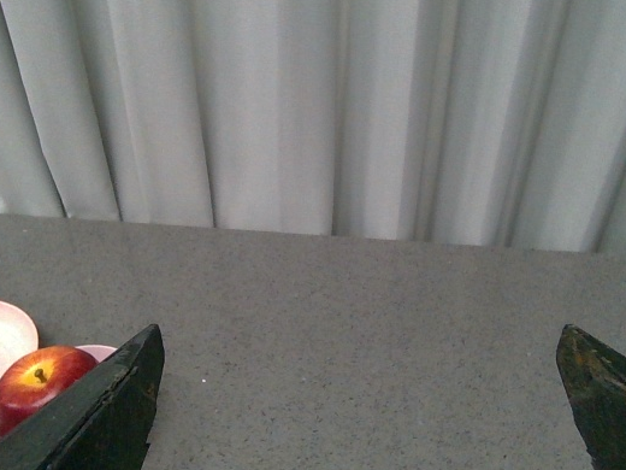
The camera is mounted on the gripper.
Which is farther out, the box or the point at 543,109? no box in this image
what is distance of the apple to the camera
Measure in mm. 349 mm
